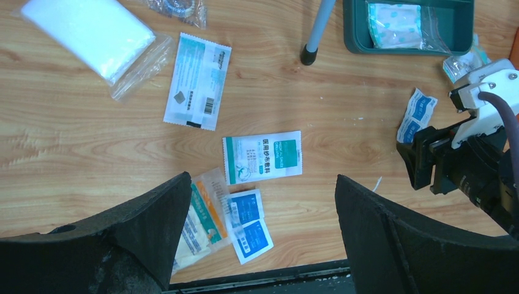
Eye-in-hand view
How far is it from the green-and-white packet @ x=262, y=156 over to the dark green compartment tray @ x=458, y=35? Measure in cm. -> approximately 37 centimetres
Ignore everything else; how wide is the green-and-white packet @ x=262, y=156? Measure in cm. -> approximately 6 centimetres
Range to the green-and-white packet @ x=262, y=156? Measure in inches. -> approximately 13 inches
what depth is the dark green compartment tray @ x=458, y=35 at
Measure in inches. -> approximately 16 inches
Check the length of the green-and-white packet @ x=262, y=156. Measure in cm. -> approximately 10 centimetres
